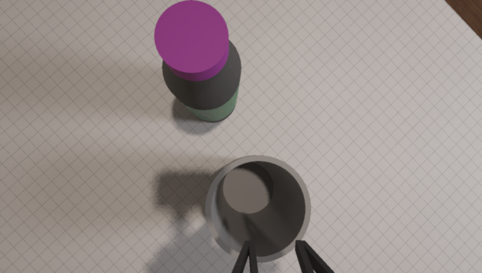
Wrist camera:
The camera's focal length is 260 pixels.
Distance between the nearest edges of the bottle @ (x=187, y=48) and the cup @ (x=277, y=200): 1.3 inches
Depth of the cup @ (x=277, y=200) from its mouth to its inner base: 3.1 inches
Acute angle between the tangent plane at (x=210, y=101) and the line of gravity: 19 degrees
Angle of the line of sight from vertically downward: 4 degrees
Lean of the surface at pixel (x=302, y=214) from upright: 3 degrees
